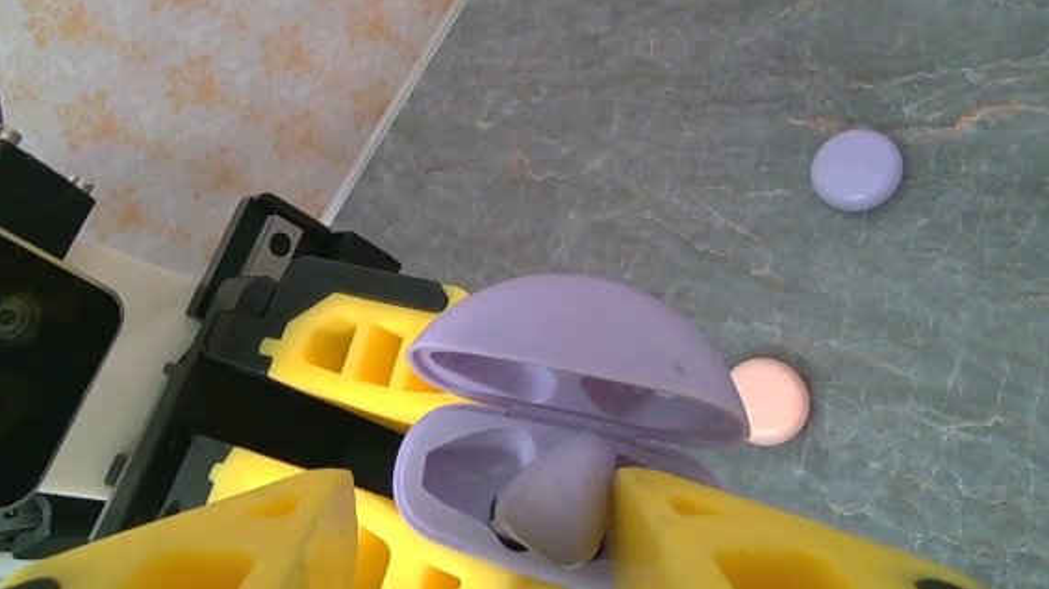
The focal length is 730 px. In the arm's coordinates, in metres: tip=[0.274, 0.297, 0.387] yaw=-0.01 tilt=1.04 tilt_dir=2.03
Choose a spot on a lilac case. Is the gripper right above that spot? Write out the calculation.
Lilac case: at (566, 354)
Going straight down, the gripper lands at: (500, 501)
Offset right in the image ≈ 0.013 m
Offset up in the image ≈ 0.017 m
Image right, in the arm's axes = (cos(yaw), sin(yaw)) = (cos(-0.01), sin(-0.01)) = (1.000, -0.010)
Image up, in the arm's axes = (-sin(yaw), cos(yaw)) = (0.010, 1.000)
Move = offset right × image right + offset up × image up = 0.013 × (1.000, -0.010) + 0.017 × (0.010, 1.000) = (0.013, 0.017) m
New position = tip + move = (0.274, 0.297) + (0.013, 0.017) = (0.287, 0.314) m
Distance to move = √(0.013² + 0.017²) = 0.021 m
Lined up (within 0.02 m)? 0.021 ≥ 0.02, so no
